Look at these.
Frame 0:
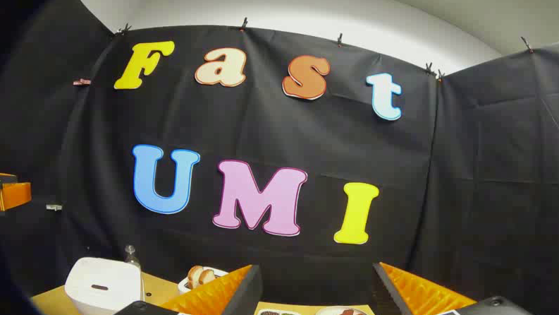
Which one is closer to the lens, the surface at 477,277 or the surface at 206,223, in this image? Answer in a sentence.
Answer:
The nearer one is the surface at 477,277.
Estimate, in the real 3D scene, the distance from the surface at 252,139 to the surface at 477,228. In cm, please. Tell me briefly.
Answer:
Just about 100 centimeters.
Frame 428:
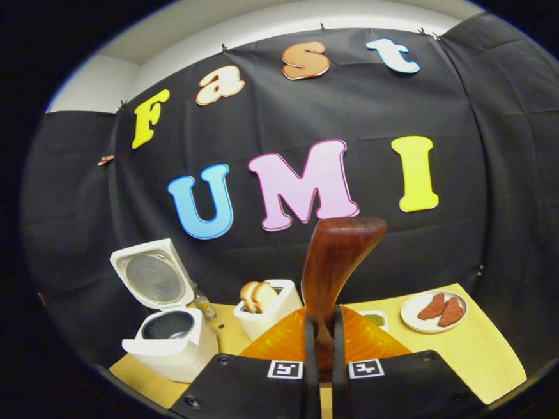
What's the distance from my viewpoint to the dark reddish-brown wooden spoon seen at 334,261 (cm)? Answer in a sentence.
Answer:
It's 9 centimeters away.
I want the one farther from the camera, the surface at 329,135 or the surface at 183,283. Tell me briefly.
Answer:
The surface at 329,135.
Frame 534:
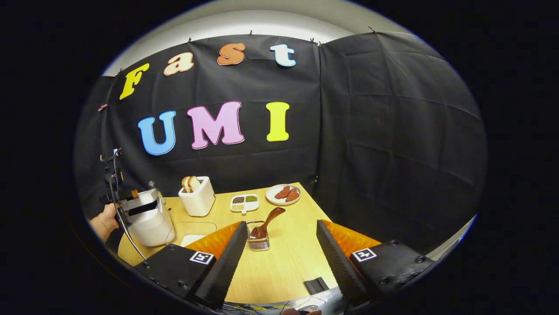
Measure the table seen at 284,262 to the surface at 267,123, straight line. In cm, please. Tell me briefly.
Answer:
Roughly 86 centimeters in a straight line.
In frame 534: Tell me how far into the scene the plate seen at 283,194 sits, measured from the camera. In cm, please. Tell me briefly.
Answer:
75 centimeters.
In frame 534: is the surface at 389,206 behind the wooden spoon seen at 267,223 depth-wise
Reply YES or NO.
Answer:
YES.
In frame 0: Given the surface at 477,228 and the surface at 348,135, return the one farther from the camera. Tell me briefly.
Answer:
Farther: the surface at 348,135
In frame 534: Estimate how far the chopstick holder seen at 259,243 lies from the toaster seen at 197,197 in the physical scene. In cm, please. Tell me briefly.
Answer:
38 centimeters or so.
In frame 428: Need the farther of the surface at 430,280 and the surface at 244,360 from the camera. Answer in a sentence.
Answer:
The surface at 430,280 is deeper.
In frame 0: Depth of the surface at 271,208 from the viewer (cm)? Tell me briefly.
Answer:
Roughly 89 centimeters from the viewpoint.
